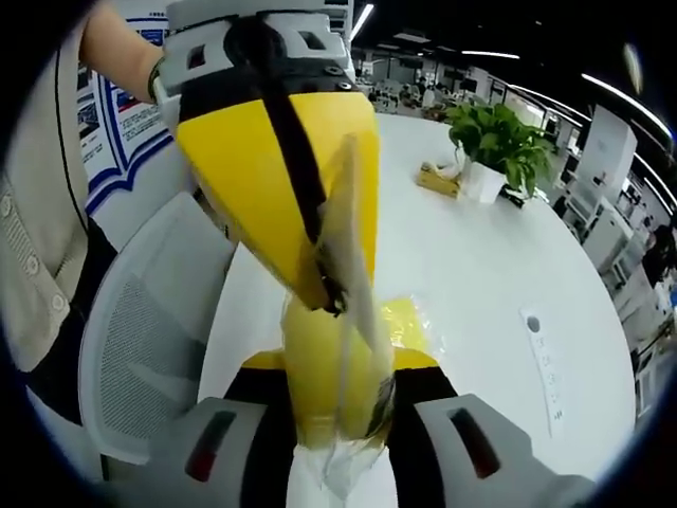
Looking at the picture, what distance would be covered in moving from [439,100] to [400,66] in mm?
1297

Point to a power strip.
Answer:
(546,354)

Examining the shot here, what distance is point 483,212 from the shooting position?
56.7cm

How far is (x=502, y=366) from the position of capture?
260 mm

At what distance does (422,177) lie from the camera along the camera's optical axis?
61.0cm

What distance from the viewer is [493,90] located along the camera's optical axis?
3.468 meters

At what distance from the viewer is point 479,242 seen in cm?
46.8

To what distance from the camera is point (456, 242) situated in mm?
465

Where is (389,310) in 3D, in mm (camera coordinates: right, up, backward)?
(70, -85, -301)

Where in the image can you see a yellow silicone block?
[317,372]

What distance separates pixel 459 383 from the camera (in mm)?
252

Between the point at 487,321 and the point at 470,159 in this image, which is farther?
the point at 470,159

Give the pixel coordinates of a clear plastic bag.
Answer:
[355, 254]

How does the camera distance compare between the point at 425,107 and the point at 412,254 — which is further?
the point at 425,107

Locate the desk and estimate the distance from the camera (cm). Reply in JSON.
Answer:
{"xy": [497, 265], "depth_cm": 41.9}

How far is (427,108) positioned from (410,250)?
575.0cm

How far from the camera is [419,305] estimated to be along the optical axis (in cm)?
35.2

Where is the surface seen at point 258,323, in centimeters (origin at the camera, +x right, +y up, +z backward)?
(-12.6, -11.4, -31.9)

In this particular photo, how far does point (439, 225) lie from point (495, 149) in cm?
27.4

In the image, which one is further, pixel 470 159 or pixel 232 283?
pixel 470 159

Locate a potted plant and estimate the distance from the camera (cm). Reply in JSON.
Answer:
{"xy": [497, 138], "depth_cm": 42.4}

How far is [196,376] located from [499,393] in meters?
0.500
